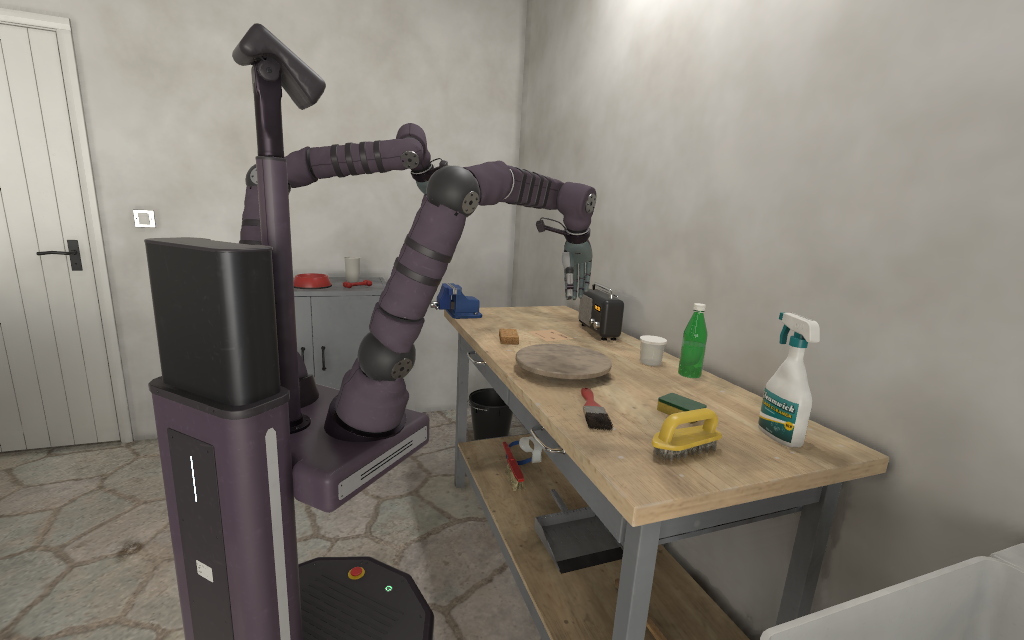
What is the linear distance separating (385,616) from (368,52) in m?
2.571

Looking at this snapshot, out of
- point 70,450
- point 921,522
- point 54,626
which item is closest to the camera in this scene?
point 921,522

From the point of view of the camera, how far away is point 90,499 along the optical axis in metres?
2.020

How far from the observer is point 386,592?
4.300 ft

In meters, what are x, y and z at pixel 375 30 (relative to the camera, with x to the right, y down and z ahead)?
(-0.724, -1.536, 2.443)

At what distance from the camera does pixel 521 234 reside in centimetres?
286.3

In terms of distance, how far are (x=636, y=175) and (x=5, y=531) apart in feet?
9.245

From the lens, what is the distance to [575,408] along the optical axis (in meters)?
1.098

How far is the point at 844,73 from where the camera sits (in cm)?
101.2

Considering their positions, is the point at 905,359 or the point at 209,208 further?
the point at 209,208

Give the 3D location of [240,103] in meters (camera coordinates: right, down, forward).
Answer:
(-1.368, -1.091, 2.319)

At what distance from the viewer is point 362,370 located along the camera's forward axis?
0.935 m

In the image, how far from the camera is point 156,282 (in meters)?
0.786

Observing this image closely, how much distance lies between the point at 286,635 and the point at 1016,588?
1222 mm

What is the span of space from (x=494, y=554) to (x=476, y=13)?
2.765 metres

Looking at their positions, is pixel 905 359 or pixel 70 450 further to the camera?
pixel 70 450

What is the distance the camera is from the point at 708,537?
4.726 feet

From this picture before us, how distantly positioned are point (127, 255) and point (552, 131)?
7.355 ft

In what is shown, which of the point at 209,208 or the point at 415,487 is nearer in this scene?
the point at 415,487

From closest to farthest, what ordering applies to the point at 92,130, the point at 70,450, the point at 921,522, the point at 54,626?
the point at 921,522
the point at 54,626
the point at 92,130
the point at 70,450

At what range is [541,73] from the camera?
2.511 metres

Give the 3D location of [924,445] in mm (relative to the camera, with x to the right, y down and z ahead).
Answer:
(800, 243, 893)

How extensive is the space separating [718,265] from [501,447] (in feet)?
4.213
